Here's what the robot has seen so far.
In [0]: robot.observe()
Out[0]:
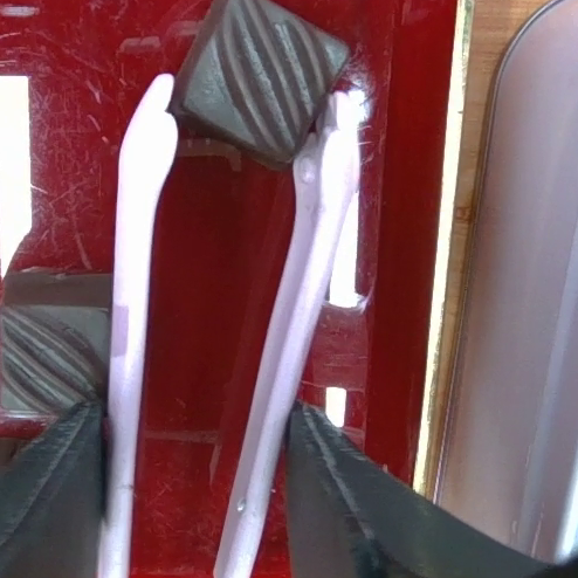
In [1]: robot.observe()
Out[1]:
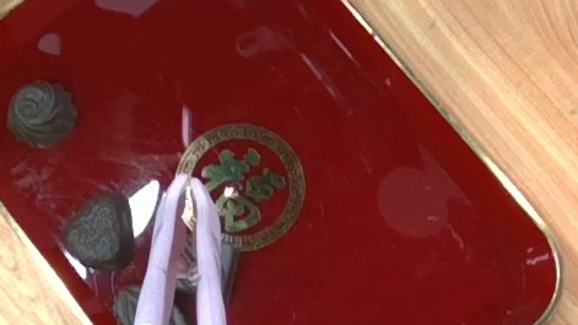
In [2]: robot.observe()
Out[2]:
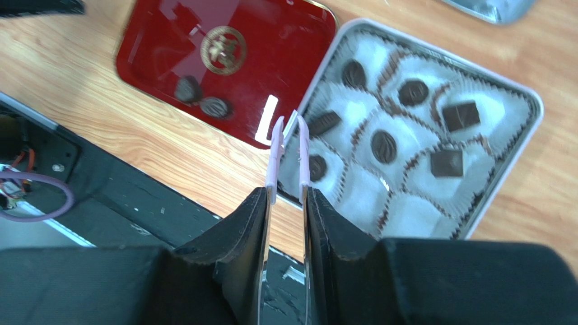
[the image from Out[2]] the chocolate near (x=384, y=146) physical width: 0.024 m
